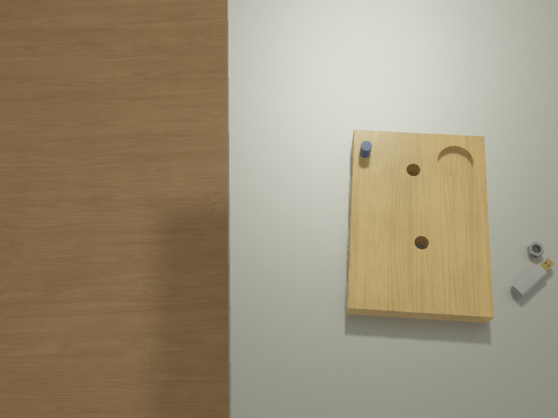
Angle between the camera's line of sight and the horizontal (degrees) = 67°
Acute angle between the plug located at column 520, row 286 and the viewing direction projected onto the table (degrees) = 54°
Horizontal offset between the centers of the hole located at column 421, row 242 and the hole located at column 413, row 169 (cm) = 7.5 cm
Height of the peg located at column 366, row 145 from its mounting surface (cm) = 1.5 cm
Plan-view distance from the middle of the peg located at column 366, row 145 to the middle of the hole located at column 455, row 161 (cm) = 8.8 cm
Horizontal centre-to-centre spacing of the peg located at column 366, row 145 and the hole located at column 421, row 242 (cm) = 10.6 cm
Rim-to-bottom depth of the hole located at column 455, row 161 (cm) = 0.7 cm
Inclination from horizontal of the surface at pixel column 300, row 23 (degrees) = 0°
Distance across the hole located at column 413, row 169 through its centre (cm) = 1.4 cm
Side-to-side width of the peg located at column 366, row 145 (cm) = 1.1 cm
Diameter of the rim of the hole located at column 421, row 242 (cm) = 1.3 cm
